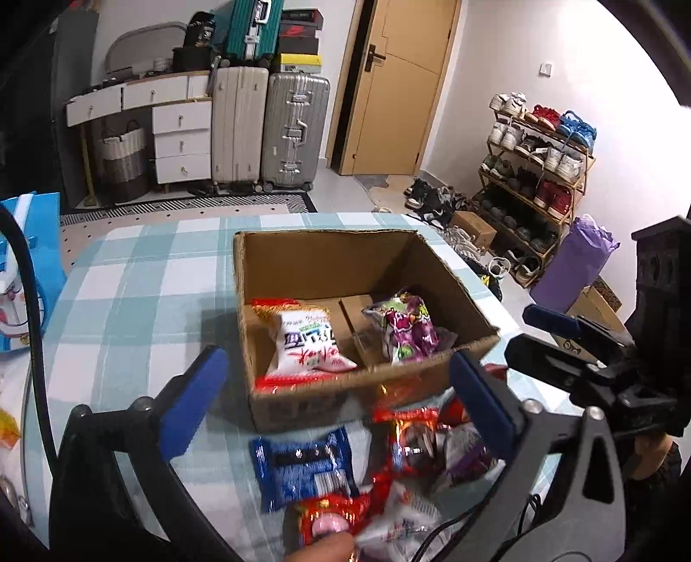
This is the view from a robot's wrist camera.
> How far are the point at (x=356, y=310) and the point at (x=142, y=199) from each other, in feet? Return JSON.
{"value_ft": 6.7}
> How far are the point at (x=534, y=269) and the point at (x=313, y=191) from each other, in feet? Return JSON.
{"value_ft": 5.9}
> How far are the point at (x=150, y=254) and the point at (x=228, y=483) from each other, in feet? Return JSON.
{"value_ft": 1.4}
> Depth of the point at (x=313, y=191) from the viewer, in feet? Return JSON.
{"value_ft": 6.7}
> Depth-wise, the point at (x=142, y=199) or the point at (x=150, y=254): which comes first? Return JSON.
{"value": "point at (x=150, y=254)"}
> I want to know how far the point at (x=534, y=269) is from the camera. I need it in feet. Return JSON.
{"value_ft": 5.0}
